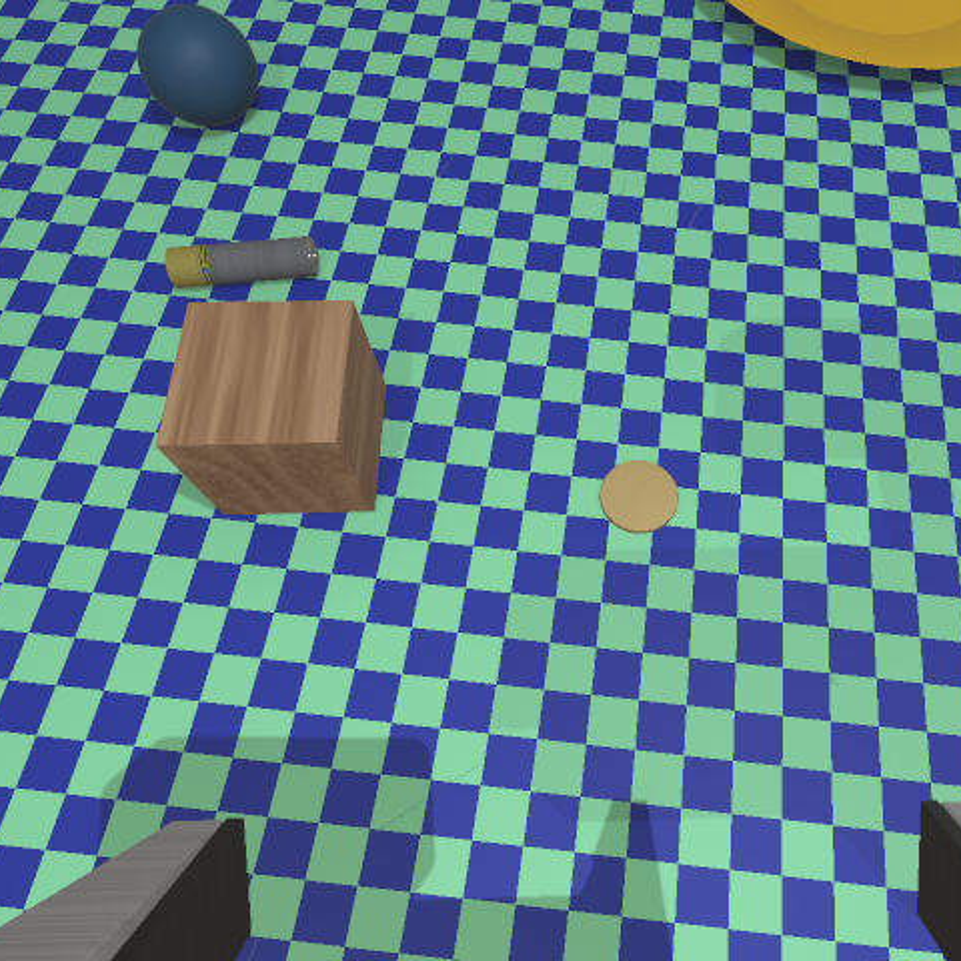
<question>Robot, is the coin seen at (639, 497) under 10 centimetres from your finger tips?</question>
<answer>no</answer>
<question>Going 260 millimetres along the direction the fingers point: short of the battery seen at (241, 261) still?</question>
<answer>no</answer>
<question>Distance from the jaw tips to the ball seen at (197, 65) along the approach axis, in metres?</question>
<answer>0.23 metres</answer>
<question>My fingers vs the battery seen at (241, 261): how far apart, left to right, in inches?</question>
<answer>left 5 inches</answer>
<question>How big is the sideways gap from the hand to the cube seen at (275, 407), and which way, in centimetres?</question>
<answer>left 8 centimetres</answer>
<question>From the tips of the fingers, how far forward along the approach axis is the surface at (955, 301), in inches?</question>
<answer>8 inches</answer>
